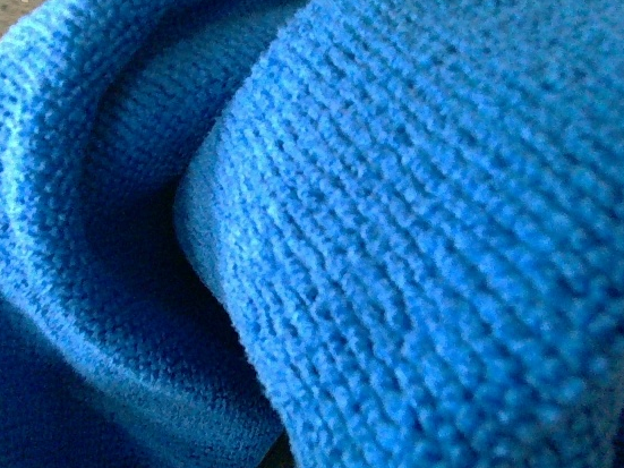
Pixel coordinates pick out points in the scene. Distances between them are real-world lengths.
Q1. Between the point at (505, 439) and the point at (565, 426), how far is it?
A1. 0.8cm

Q2. How far does the point at (583, 373) lie from the point of view of this shot?
A2. 4.8cm

Q3. Estimate the distance that separates the point at (575, 62) and the point at (583, 373).
A3. 3.8cm

Q4. Can you tell how far the point at (575, 62) is from the camera?
A4. 5.7cm

Q5. Distance of the point at (552, 247) relative to the point at (458, 427)?
A5. 2.3cm

Q6. please estimate depth for the point at (565, 426)
A6. 5.1cm

